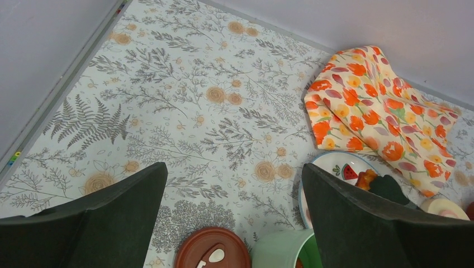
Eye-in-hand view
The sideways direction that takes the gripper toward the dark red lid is left.
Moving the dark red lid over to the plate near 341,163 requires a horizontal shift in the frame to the right.
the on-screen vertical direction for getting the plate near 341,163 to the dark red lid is down
